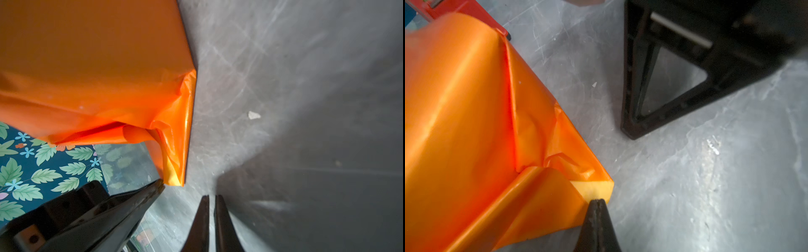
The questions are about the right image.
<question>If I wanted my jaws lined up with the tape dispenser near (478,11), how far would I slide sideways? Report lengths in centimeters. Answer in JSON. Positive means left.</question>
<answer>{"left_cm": 14.2}</answer>
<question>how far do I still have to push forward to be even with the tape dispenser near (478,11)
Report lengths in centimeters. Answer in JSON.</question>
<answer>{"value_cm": 15.2}</answer>
